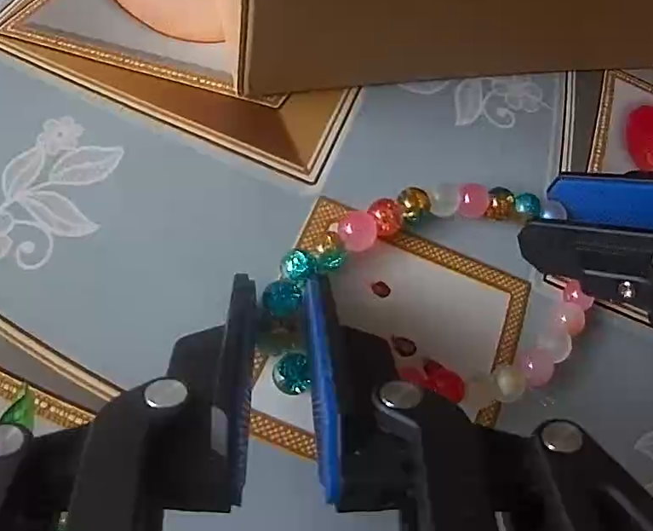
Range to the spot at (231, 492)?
It's roughly 7.3 cm from the lens.
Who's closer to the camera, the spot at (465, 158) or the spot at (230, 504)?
The spot at (230, 504), it seems.
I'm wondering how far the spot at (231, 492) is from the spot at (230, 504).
It comes to 0.2 cm.
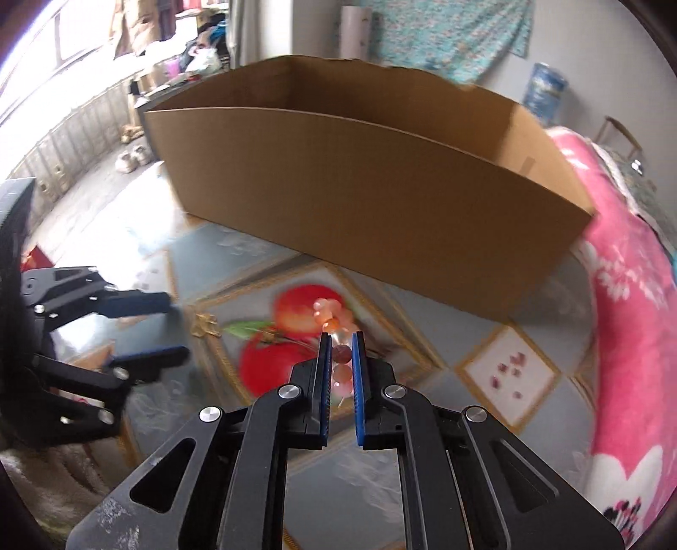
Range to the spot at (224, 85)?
It's roughly 18.8 cm from the lens.
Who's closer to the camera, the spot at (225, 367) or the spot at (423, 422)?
The spot at (423, 422), it seems.
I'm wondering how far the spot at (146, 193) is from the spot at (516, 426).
It comes to 44.6 cm.
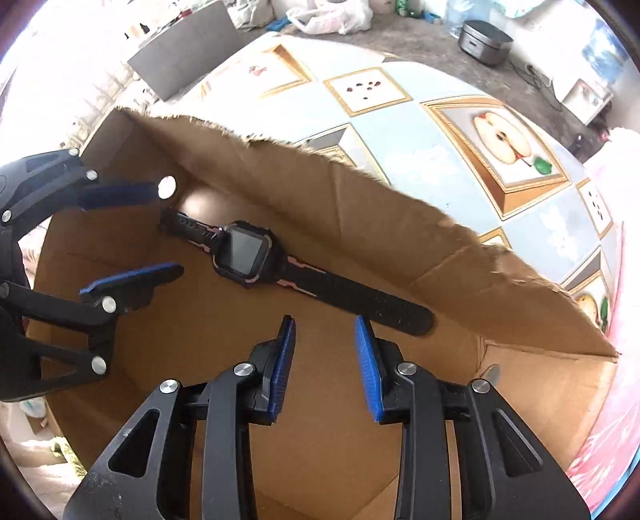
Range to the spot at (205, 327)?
It's roughly 16.6 cm from the lens.
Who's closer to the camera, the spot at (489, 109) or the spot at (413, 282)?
The spot at (413, 282), it seems.
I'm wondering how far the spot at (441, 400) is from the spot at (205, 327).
It comes to 16.5 cm.
